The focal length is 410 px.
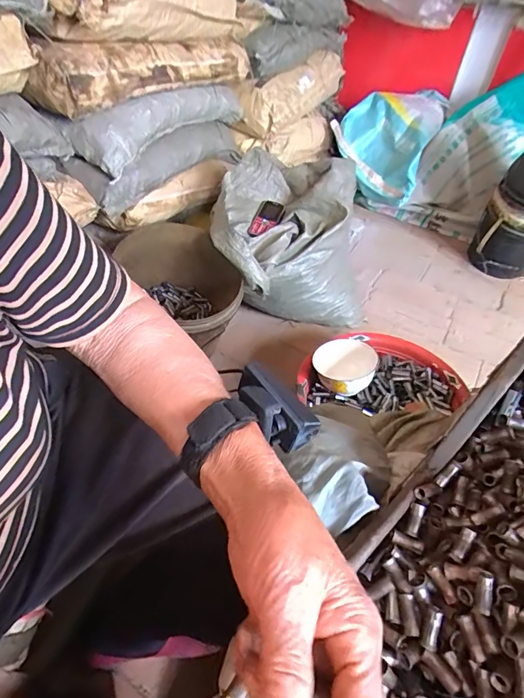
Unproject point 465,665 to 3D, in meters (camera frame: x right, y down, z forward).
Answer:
(0.134, 0.209, 0.268)

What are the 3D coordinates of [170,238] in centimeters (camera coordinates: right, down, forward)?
(-20.3, -24.7, 90.3)

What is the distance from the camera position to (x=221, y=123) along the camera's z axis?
41.89 inches

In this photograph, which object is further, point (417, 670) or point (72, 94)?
point (72, 94)

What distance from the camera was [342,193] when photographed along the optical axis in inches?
35.16

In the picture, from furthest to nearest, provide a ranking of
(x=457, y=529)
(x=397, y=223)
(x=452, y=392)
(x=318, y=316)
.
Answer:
1. (x=397, y=223)
2. (x=318, y=316)
3. (x=452, y=392)
4. (x=457, y=529)

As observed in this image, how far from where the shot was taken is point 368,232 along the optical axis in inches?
56.43

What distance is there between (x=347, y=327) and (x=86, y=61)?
80.4 centimetres

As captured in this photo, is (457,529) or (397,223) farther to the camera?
(397,223)

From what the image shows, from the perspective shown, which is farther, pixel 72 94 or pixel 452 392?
pixel 452 392

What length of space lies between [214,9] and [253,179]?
33.8 cm

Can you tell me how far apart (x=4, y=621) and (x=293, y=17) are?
1282 mm

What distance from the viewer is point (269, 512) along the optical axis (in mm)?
220

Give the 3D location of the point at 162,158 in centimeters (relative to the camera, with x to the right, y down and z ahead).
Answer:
(-22.3, -42.9, 91.2)

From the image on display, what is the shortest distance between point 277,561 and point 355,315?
3.101ft

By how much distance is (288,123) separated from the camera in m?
1.192

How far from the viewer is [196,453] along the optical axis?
10.42 inches

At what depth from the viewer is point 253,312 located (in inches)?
45.13

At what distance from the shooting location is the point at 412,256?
138.1 centimetres

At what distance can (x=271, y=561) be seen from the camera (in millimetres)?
199

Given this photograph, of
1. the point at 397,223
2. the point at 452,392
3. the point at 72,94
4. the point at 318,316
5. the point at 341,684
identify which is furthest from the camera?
the point at 397,223

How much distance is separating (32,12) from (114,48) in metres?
0.162

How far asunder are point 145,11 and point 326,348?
0.711 meters
